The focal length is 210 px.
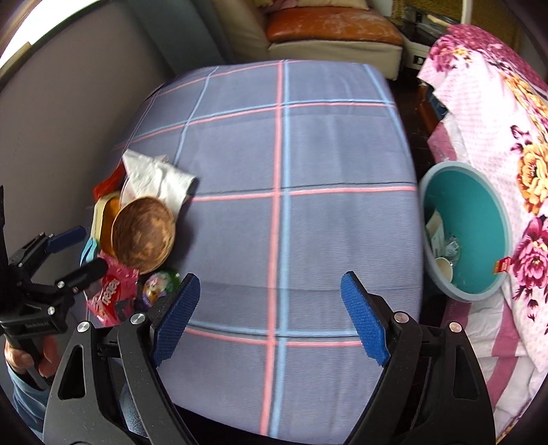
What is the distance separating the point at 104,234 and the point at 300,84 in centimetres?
39.2

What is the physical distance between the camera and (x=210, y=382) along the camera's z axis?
17.6cm

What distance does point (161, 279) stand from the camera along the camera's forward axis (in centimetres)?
21.1

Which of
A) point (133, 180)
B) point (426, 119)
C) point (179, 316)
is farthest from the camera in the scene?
point (426, 119)

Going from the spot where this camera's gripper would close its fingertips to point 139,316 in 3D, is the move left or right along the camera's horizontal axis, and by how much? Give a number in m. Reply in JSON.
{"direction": "left", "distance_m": 0.055}

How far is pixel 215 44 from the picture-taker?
609 mm

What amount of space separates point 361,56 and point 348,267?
3.241ft

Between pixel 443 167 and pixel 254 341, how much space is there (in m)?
0.374

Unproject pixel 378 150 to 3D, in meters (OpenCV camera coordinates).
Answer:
(0.137, -0.089, 0.231)

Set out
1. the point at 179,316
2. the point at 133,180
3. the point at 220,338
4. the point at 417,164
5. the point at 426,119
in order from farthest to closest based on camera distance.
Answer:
the point at 417,164
the point at 426,119
the point at 133,180
the point at 220,338
the point at 179,316

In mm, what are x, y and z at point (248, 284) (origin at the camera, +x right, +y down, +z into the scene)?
(-22, 65, 208)

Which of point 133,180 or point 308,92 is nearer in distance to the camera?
point 133,180

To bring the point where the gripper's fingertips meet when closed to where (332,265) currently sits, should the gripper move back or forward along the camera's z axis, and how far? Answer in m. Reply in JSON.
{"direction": "forward", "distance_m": 0.067}

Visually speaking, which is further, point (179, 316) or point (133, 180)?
point (133, 180)

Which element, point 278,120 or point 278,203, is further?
point 278,120

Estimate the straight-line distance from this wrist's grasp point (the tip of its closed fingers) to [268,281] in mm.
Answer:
79

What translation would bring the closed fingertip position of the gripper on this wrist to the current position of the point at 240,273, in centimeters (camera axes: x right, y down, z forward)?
(-3.2, 1.8, 8.5)

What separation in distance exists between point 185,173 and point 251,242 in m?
0.152

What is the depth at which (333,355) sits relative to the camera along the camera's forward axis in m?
0.166

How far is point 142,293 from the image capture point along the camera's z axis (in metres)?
0.207

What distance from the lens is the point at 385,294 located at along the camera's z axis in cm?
17.5

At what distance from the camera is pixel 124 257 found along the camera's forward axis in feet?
0.758

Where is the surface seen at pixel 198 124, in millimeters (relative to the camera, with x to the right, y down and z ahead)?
(-123, -165, 320)

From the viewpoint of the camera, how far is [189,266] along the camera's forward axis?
0.230 meters

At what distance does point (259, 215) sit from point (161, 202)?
121 mm

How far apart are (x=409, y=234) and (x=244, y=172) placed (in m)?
0.208

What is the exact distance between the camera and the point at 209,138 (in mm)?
299
